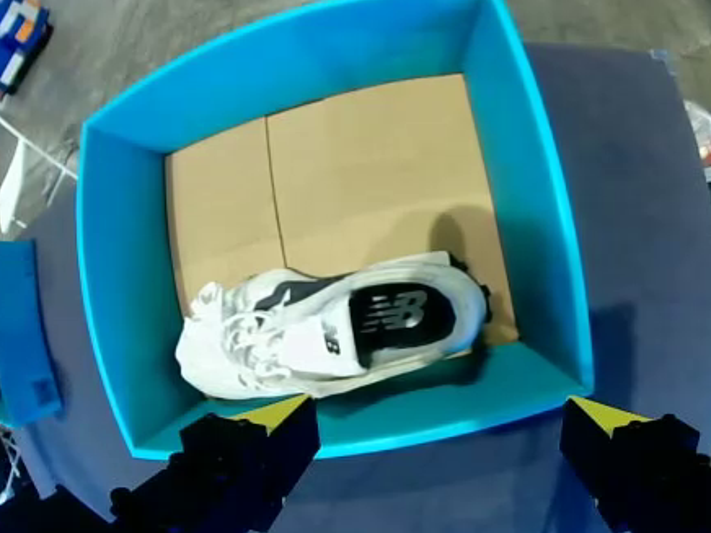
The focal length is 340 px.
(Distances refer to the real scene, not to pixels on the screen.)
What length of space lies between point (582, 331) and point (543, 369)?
0.196 ft

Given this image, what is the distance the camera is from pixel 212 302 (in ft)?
0.858

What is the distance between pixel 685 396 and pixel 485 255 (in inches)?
13.81

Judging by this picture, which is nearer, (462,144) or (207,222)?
(462,144)

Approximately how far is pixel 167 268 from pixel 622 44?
1.697m

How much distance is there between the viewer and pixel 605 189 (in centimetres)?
28.9

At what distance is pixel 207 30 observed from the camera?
1.253 metres

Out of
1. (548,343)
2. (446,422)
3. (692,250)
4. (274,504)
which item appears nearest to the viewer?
(274,504)

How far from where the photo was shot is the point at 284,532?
354mm

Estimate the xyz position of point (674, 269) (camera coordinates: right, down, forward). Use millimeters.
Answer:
(366, 1, 273)

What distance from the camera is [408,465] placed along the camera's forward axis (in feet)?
1.063

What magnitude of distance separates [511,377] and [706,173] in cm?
132.0

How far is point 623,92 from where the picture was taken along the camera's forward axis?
280 millimetres

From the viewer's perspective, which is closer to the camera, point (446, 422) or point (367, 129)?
point (446, 422)

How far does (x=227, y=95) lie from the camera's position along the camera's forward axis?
0.282m

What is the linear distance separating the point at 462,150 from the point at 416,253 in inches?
4.37

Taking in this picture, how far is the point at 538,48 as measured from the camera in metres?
0.298

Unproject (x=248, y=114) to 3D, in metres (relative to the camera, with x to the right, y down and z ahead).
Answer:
(-0.121, -0.158, 0.330)

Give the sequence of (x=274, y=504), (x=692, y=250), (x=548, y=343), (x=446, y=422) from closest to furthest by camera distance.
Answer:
(x=274, y=504) < (x=446, y=422) < (x=548, y=343) < (x=692, y=250)

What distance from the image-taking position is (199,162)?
13.96 inches

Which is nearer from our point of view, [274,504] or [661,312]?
[274,504]

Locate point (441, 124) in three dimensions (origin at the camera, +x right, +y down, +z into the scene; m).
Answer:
(0.079, -0.142, 0.313)

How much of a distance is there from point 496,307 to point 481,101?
19.5 centimetres
